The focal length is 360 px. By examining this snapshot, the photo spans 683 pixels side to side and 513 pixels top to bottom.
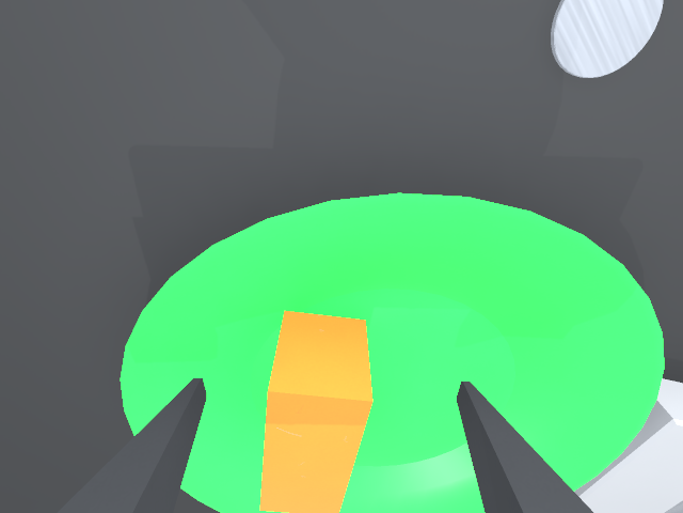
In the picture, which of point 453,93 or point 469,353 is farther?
point 469,353

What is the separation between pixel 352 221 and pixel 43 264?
0.377 feet

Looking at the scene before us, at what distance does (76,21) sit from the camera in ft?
0.30

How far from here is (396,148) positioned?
4.23 inches

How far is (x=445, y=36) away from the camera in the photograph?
9.3 cm

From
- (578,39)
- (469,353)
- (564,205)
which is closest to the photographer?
(578,39)

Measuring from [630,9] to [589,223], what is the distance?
61 mm

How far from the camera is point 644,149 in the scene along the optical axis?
0.353ft

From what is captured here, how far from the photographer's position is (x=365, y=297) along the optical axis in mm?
131

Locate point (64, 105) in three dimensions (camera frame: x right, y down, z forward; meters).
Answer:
(-0.078, -0.043, 0.101)

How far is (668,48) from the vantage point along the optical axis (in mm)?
94

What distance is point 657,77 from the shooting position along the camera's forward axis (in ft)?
0.32

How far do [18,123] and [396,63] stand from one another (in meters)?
0.11

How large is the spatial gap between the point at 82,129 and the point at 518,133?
0.418 ft

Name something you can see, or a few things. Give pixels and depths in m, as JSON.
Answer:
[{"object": "block", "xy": [315, 413], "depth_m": 0.107}, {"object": "coin", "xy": [601, 33], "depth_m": 0.091}, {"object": "plate", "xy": [425, 337], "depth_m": 0.142}]

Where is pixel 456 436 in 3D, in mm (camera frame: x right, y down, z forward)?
(56, 88, 175)

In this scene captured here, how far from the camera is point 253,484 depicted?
17.8 cm

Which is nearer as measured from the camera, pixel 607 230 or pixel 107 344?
pixel 607 230
